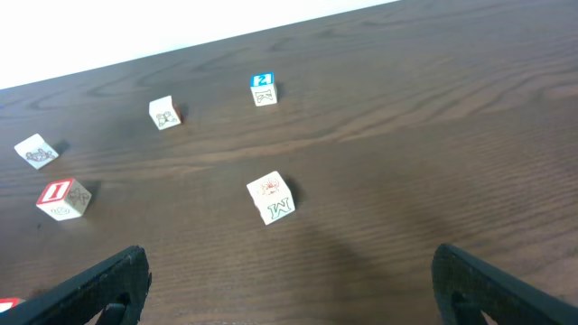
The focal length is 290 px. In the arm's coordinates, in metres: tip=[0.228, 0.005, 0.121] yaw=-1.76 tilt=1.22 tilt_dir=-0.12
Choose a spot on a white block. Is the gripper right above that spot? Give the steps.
White block: at (32, 149)
Going straight down, the gripper lands: below the picture
Gap right in the picture ~ -0.345 m
Gap up in the picture ~ 0.223 m
Picture right, in the arm's axes = (cos(yaw), sin(yaw)) = (cos(-1.76), sin(-1.76)) = (-0.188, -0.982)
Picture up, in the arm's axes = (-sin(yaw), cos(yaw)) = (0.982, -0.188)
Move = gap right * picture right + gap up * picture up = -0.345 * (-0.188, -0.982) + 0.223 * (0.982, -0.188) = (0.284, 0.297) m
Target = tip + move = (0.228, 0.005) + (0.284, 0.297) = (0.512, 0.302) m
Length of the move = sqrt(0.284**2 + 0.297**2) = 0.411 m
Lined up (within 0.02 m)? 0.411 >= 0.02, so no
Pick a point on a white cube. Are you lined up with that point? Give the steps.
White cube: at (264, 89)
Going straight down, the gripper lands: below the picture
Gap right in the picture ~ -0.050 m
Gap up in the picture ~ 0.285 m
Picture right, in the arm's axes = (cos(yaw), sin(yaw)) = (cos(-1.76), sin(-1.76)) = (-0.188, -0.982)
Picture up, in the arm's axes = (-sin(yaw), cos(yaw)) = (0.982, -0.188)
Move = gap right * picture right + gap up * picture up = -0.050 * (-0.188, -0.982) + 0.285 * (0.982, -0.188) = (0.289, -0.004) m
Target = tip + move = (0.228, 0.005) + (0.289, -0.004) = (0.517, 0.001) m
Length of the move = sqrt(0.289**2 + (-0.004)**2) = 0.289 m
Lined up (within 0.02 m)? 0.289 >= 0.02, so no
